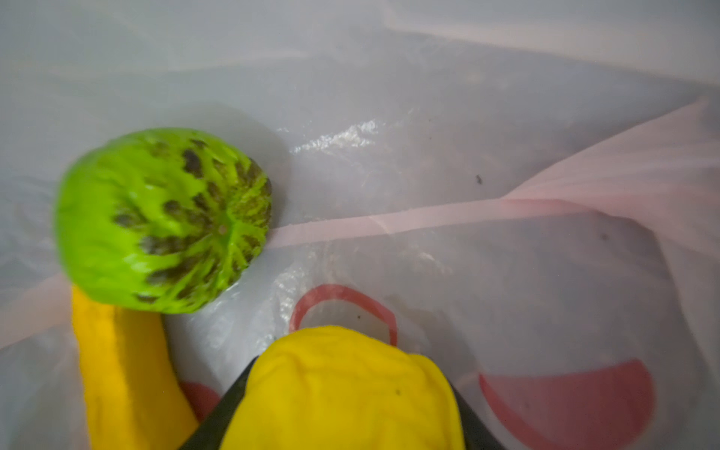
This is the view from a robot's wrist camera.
Q: how far past point 489,53 is point 56,62, depth-wise
Roughly is fine.
A: ~0.06m
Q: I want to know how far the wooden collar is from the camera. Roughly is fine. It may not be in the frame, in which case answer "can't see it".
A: can't see it
Q: Point 251,237 vs point 426,89: is the first one nearer the camera?
A: yes
Q: Where in the image can you see a green ball? It may not be in the frame, in which case answer "can't see it".
A: 163,222
Q: Give a pixel on a banana, and its distance along the optical axis in metres. It may not be in the frame, in which case answer "can't see it".
A: 117,369, 0.11m
